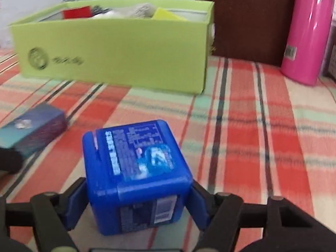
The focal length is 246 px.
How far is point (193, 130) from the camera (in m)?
0.240
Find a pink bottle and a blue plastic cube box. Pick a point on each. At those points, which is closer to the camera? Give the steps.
Pink bottle: pixel (312, 21), depth ~ 25.6 cm
Blue plastic cube box: pixel (134, 173), depth ~ 11.5 cm
Depths: 11.5 < 25.6
Closer: blue plastic cube box
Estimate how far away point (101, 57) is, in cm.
29.3
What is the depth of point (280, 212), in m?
0.077
